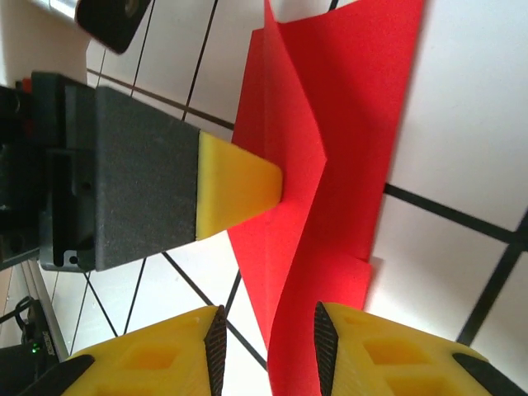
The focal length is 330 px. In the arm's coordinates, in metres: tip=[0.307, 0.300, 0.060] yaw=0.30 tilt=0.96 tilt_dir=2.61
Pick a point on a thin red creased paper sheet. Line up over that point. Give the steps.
Thin red creased paper sheet: at (327, 76)
Going straight down, the gripper lands at: (353, 305)
Gap right in the image ≈ -0.003 m
Gap up in the image ≈ 0.097 m
Image right, in the arm's axes = (cos(yaw), sin(yaw)) = (cos(0.30), sin(0.30)) = (0.955, 0.296)
Image up, in the arm's axes = (-sin(yaw), cos(yaw)) = (-0.296, 0.955)
Move = gap right * image right + gap up * image up = -0.003 * (0.955, 0.296) + 0.097 * (-0.296, 0.955) = (-0.032, 0.092) m
Target = tip + move = (0.307, 0.300) + (-0.032, 0.092) = (0.275, 0.392) m
Distance to move = sqrt((-0.032)^2 + 0.092^2) = 0.097 m
Already lined up (within 0.02 m)? 0.097 >= 0.02, so no
